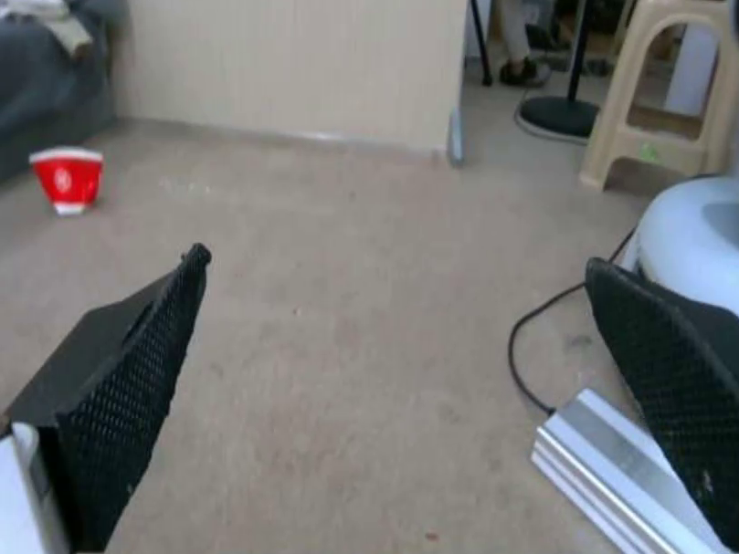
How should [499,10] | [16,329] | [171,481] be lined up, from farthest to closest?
[499,10] → [16,329] → [171,481]

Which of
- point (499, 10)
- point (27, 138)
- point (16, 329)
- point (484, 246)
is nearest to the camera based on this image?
point (16, 329)

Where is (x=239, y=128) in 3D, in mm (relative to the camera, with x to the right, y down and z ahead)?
(-456, -391, 1565)

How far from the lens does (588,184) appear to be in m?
1.368

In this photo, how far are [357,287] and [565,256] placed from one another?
1.603 ft

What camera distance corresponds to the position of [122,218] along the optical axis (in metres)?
1.055

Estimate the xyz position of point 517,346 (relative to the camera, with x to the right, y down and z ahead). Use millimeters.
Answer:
(253, 90, 769)

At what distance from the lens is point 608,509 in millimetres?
502

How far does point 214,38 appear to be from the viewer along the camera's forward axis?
146.8 cm

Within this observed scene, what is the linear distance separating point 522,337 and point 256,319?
470 millimetres

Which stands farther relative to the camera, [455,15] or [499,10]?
[499,10]

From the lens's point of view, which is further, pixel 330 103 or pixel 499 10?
pixel 499 10

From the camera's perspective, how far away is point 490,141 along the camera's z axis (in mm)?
1649

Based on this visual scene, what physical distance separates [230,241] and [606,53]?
3.137 meters

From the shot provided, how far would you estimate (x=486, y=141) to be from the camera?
1647 millimetres

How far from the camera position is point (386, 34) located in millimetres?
1422

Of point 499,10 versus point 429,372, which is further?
point 499,10

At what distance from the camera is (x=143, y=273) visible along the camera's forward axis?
2.926 feet

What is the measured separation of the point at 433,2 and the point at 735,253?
1071mm

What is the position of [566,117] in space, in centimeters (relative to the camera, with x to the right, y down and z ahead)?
(78.5, -47.8, 178.7)

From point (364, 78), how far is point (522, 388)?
1.031 m

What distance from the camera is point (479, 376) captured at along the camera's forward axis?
0.709 meters

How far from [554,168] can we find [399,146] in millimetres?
510
